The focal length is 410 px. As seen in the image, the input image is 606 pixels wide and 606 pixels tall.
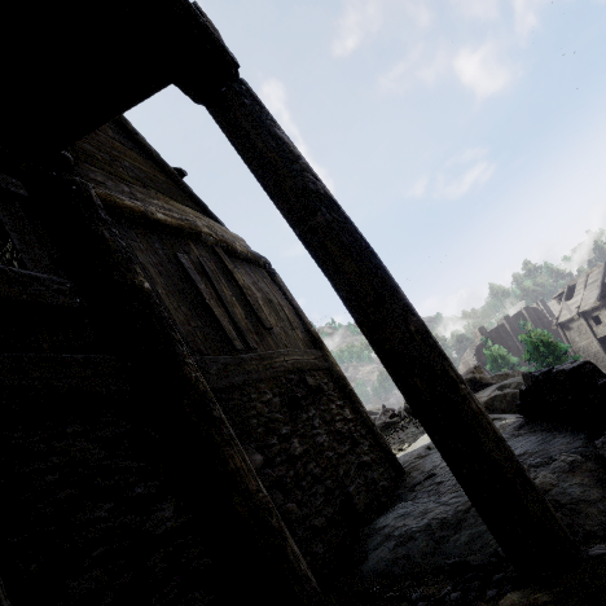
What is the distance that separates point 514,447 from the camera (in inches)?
217

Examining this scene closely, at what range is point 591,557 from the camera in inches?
84.0

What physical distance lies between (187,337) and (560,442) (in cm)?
467

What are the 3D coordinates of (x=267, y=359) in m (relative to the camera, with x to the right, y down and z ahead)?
(-0.51, 0.82, 6.06)

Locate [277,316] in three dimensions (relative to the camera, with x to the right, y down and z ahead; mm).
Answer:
(-444, 250, 7507)

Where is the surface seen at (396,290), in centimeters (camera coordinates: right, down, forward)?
(69, -9, 299)

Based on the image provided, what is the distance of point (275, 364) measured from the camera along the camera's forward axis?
6.18 meters

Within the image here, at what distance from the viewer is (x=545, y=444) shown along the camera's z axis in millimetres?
4913

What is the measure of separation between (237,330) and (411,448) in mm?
7095

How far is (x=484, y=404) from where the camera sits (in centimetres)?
1326

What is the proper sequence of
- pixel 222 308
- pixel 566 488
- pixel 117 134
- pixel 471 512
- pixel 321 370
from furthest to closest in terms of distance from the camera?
pixel 321 370, pixel 117 134, pixel 222 308, pixel 471 512, pixel 566 488

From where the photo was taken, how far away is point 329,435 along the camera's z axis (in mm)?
6322

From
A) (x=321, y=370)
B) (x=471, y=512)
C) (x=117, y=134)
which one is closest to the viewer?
(x=471, y=512)

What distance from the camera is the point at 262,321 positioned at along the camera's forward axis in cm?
658

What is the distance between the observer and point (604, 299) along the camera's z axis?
35.4 m

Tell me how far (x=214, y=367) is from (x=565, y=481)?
3796mm

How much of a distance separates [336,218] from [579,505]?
3138 mm

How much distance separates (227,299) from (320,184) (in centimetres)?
323

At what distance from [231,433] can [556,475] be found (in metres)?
3.19

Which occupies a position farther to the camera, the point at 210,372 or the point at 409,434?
the point at 409,434

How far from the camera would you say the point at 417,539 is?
3888 mm

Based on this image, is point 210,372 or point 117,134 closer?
point 210,372

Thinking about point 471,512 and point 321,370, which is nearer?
point 471,512
